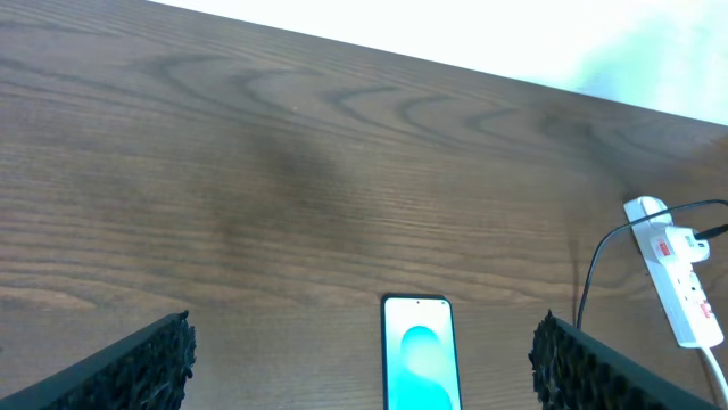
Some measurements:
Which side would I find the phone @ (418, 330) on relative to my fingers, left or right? right
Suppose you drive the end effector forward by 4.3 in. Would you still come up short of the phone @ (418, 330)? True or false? True
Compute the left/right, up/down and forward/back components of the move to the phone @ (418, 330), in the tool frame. 2.0 in to the right, 7.9 in down, 8.0 in forward
